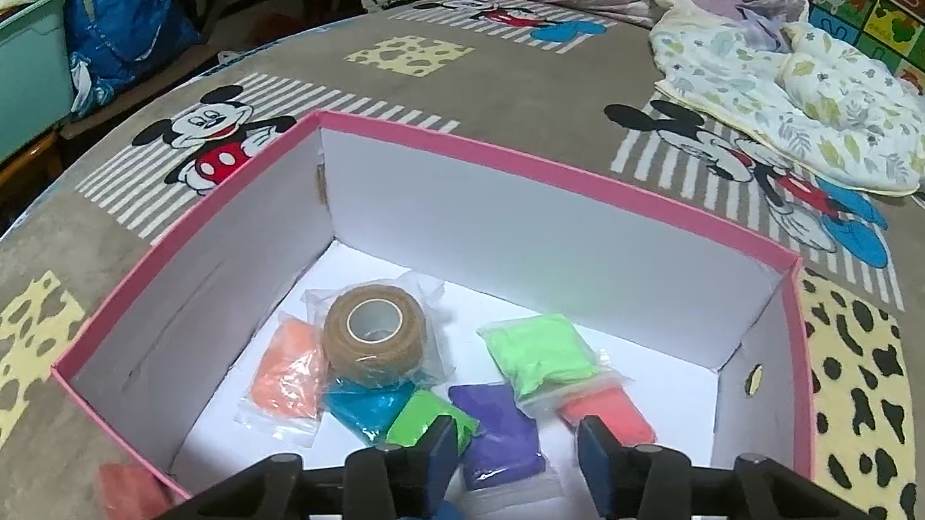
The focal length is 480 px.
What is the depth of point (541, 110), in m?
0.501
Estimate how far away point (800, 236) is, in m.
0.413
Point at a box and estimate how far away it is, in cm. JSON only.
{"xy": [690, 301], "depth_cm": 25.6}
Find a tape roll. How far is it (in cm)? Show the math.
Position in the image: (376, 327)
Endpoints: (368, 386), (380, 285)
Apparent span = √((380 − 368)² + (386 − 285)²) = 102 px
True span ≈ 5.2 cm
Distance from the camera = focal length × true span / apparent span = 480 × 5.2 / 102 = 24.5 cm
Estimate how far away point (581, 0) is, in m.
0.832
